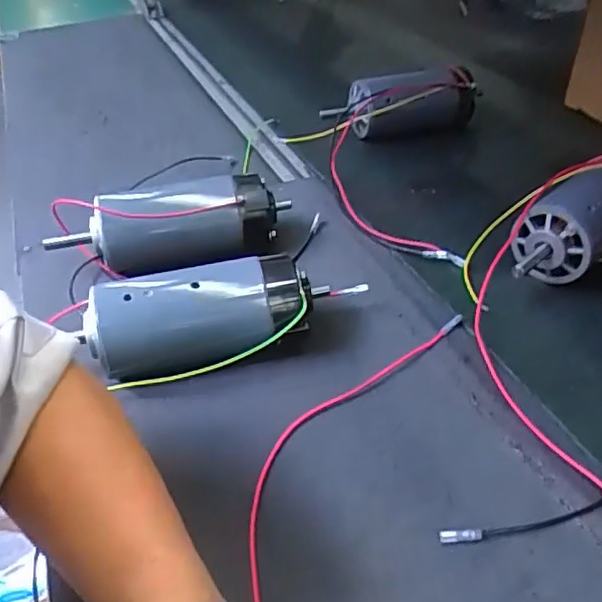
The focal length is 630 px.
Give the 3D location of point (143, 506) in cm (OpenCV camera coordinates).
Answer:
(-6.9, 9.0, 27.3)

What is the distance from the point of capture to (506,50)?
109.5 centimetres

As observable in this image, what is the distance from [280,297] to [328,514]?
170mm

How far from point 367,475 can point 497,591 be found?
10.3 cm

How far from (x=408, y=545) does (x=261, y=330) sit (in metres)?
0.19

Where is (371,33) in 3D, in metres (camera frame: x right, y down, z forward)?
(0.139, -0.526, 1.230)

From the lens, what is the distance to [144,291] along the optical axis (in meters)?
0.47

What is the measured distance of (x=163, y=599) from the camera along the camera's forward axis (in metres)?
0.23

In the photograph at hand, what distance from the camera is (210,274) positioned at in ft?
1.60

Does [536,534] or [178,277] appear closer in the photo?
[536,534]

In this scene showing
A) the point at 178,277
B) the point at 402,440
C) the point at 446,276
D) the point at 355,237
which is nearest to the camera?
the point at 402,440

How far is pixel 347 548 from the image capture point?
1.236 feet

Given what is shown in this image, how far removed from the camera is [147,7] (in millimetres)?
1342

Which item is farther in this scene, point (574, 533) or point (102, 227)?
point (102, 227)

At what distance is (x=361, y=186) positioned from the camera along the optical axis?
701 millimetres

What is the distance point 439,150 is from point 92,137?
59.6 centimetres

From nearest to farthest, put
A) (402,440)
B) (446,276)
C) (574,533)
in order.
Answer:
(574,533), (402,440), (446,276)

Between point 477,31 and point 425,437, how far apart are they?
996mm

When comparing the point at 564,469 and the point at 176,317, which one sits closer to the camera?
the point at 564,469

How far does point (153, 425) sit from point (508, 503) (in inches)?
10.07

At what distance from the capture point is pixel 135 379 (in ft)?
1.56

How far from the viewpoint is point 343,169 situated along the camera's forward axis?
0.72 meters

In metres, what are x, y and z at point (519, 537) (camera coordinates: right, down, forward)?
(0.131, 0.142, 0.374)
